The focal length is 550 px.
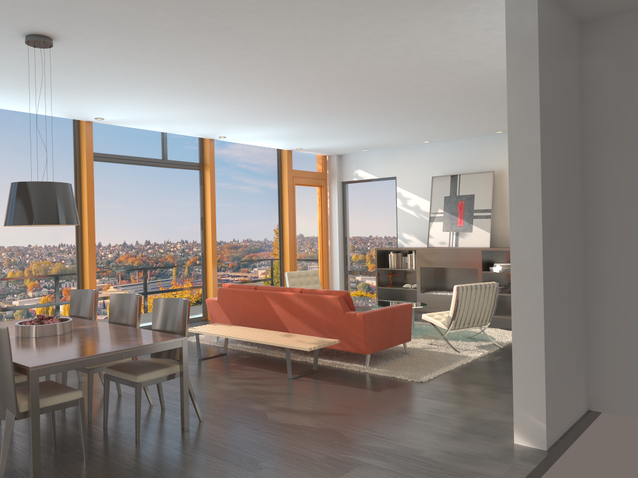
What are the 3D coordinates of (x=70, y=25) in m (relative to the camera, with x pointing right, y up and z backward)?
(-1.93, 1.62, -4.28)

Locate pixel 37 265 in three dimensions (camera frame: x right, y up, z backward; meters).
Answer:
(-3.82, -0.42, -7.49)

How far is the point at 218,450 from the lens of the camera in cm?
383

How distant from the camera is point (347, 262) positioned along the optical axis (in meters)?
12.0

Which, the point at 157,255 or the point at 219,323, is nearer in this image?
the point at 219,323

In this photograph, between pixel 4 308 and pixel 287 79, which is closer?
pixel 287 79

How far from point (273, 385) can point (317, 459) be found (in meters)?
1.84

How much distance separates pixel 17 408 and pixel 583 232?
4266 mm

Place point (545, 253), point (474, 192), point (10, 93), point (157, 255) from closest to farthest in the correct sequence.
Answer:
1. point (545, 253)
2. point (10, 93)
3. point (157, 255)
4. point (474, 192)

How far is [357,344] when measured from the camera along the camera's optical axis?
5.89 m

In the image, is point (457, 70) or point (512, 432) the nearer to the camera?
point (512, 432)

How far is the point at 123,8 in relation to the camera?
13.1ft

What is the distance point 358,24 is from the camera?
173 inches

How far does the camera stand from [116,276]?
8387 millimetres

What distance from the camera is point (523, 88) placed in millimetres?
3751

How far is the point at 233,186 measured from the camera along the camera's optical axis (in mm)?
10209

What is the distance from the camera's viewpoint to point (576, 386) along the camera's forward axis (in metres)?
4.25

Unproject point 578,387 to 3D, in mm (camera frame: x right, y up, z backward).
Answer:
(2015, -1191, -4290)

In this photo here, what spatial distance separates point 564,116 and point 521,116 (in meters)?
0.57

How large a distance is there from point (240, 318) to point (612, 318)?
4.29m

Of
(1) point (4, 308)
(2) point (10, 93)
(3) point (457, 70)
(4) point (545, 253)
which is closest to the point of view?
(4) point (545, 253)

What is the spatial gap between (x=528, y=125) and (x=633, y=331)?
1.89 meters

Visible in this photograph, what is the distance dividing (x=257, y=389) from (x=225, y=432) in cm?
113
